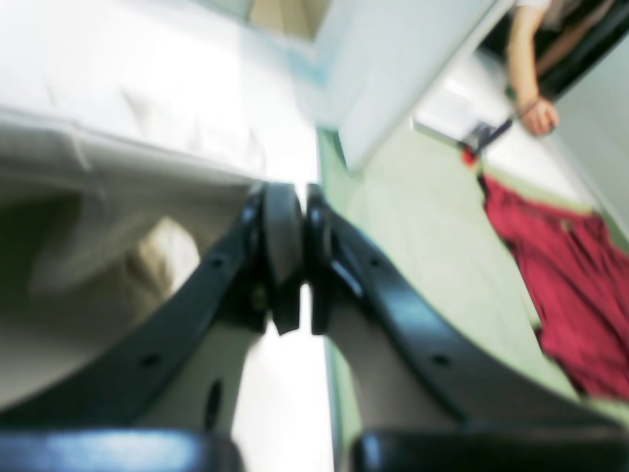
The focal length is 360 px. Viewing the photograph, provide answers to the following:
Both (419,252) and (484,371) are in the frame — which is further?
(419,252)

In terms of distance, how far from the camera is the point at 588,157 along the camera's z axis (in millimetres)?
1109

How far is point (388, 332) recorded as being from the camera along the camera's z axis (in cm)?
6.5

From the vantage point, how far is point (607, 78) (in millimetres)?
1085

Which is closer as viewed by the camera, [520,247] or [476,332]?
[476,332]

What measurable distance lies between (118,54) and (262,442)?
0.445 m

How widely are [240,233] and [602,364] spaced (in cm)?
71.2

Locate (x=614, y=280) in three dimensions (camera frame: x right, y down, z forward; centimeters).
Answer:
(65.9, 9.9, 81.3)

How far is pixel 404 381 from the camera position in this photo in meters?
0.059

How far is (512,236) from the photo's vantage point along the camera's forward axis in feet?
2.187

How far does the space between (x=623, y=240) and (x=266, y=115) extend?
1.048 metres

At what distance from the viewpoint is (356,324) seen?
0.266 ft

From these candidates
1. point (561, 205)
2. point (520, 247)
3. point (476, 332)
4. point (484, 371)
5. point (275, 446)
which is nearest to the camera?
point (484, 371)

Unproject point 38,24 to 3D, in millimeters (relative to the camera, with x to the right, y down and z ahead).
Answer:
(-305, -233, 379)

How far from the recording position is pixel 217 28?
56.4 centimetres

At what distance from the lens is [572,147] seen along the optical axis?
1.145m

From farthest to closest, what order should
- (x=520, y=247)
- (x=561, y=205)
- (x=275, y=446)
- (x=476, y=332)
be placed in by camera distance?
(x=561, y=205) → (x=520, y=247) → (x=476, y=332) → (x=275, y=446)

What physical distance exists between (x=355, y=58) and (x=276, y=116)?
0.495 feet

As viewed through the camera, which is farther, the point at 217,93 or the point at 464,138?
the point at 464,138

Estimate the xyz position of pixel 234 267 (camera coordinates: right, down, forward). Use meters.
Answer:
(-0.018, 0.007, 0.082)

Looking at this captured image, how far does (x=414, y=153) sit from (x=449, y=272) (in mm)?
254

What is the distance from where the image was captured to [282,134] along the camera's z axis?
48.6cm

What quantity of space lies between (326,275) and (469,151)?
31.64 inches
